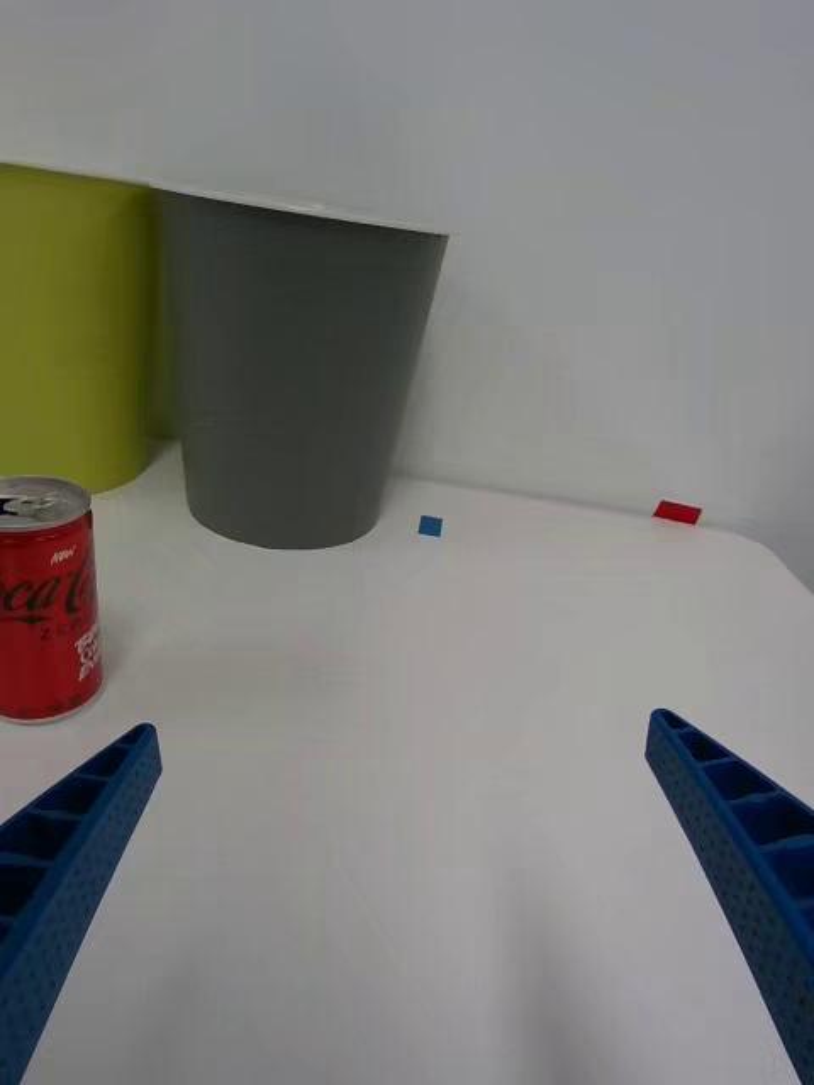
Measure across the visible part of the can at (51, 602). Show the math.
True size ≈ 11.0 cm
Edges: (51, 478), (51, 719)
Size in the image = 719 - 478 = 241 px
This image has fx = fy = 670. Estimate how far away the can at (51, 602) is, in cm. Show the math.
Distance = focal length * true size / size in the image = 670 * 11.0 / 241 = 30.6 cm
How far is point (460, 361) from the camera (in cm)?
61.2
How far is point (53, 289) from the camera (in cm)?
43.0
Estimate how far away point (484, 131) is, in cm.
52.3
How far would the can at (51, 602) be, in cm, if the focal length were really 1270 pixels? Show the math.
Distance = focal length * true size / size in the image = 1270 * 11.0 / 241 = 58.0 cm
